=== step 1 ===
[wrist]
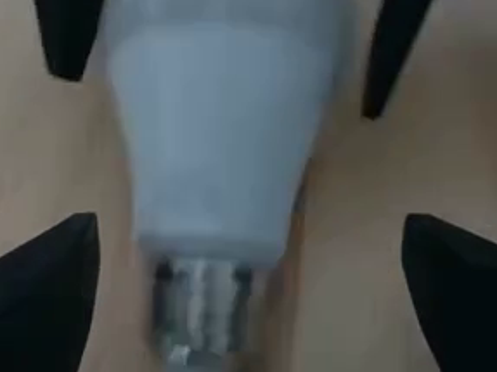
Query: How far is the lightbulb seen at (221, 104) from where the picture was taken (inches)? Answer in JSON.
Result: {"value_in": 4.3}
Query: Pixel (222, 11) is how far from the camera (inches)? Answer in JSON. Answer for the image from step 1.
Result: {"value_in": 4.5}
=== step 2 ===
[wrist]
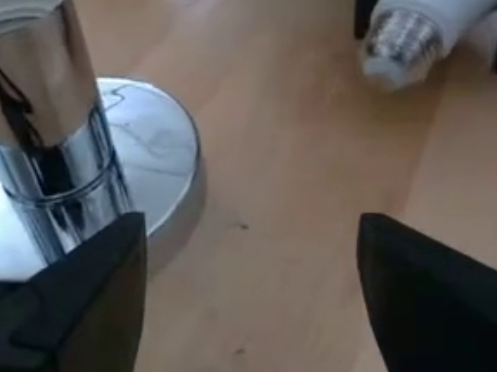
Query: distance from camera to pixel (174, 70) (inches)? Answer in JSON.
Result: {"value_in": 9.9}
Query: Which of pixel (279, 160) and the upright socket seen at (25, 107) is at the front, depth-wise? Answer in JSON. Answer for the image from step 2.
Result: {"value": "upright socket seen at (25, 107)"}
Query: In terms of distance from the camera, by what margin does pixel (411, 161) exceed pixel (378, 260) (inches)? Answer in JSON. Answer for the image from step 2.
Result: {"value_in": 4.1}
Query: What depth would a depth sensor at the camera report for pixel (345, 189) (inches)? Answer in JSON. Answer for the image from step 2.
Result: {"value_in": 7.7}
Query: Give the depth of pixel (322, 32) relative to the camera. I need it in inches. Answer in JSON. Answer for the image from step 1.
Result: {"value_in": 4.8}
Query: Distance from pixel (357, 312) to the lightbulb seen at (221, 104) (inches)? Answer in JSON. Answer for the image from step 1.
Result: {"value_in": 2.1}
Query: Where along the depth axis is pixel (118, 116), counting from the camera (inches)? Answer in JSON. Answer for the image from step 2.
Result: {"value_in": 8.0}
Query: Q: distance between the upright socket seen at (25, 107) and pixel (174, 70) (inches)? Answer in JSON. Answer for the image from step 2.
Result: {"value_in": 4.6}
